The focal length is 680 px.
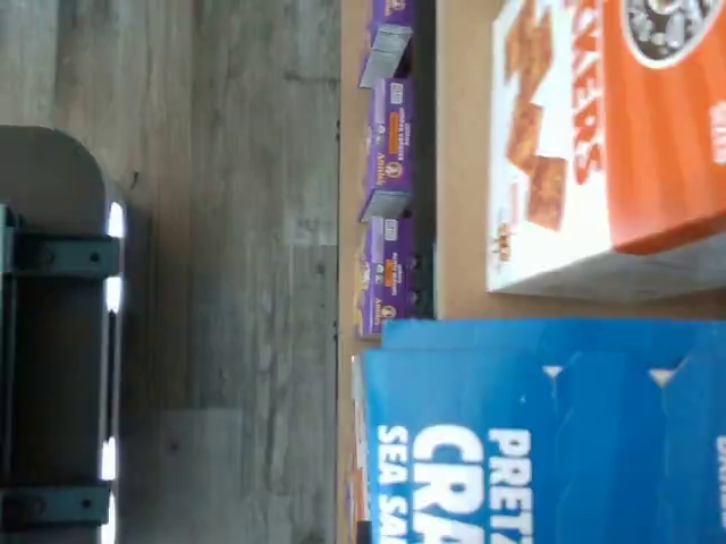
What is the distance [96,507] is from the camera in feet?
2.11

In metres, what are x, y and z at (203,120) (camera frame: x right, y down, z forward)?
(-0.260, -0.252, 1.057)

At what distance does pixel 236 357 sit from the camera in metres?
1.02

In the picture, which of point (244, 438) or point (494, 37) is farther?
point (244, 438)

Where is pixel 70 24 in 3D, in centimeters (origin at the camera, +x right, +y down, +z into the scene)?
(-46.0, -39.6, 105.0)

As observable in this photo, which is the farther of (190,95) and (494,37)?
(190,95)

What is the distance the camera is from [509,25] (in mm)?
318

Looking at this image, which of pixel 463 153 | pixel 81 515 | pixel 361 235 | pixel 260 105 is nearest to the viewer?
pixel 463 153

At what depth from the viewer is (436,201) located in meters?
0.35

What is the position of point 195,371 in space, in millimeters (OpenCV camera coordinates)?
(-261, 128, 1010)

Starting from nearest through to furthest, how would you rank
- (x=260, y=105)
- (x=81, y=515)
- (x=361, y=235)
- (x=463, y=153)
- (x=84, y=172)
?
(x=463, y=153)
(x=81, y=515)
(x=84, y=172)
(x=361, y=235)
(x=260, y=105)

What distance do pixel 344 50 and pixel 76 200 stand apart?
1.665 ft

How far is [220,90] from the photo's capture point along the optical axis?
106.6cm

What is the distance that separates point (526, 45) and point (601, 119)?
0.09 m

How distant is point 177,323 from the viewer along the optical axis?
1015mm

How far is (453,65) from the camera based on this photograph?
349 millimetres

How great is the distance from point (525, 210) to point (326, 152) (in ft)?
2.70

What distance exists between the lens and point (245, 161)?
3.468 ft

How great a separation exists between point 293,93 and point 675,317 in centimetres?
84.9

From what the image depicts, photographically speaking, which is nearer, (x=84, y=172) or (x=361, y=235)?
(x=84, y=172)

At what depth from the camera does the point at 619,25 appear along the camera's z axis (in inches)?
8.03

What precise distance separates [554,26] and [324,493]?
34.03 inches

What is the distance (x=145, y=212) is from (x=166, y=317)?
0.531ft
